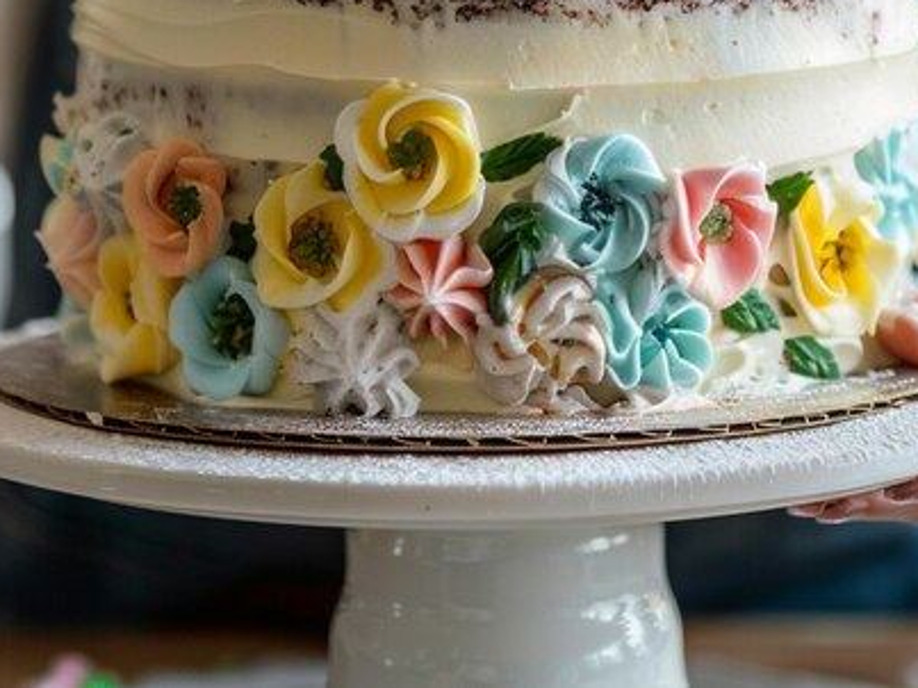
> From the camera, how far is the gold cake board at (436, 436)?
It's 78.3 cm away.
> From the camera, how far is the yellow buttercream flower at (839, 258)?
It's 85.9 cm away.
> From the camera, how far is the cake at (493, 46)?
It's 81.8 cm away.
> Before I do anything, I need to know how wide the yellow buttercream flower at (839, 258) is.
About 4.1 cm across.
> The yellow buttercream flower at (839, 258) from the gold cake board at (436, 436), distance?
Around 13.0 cm, point to point.
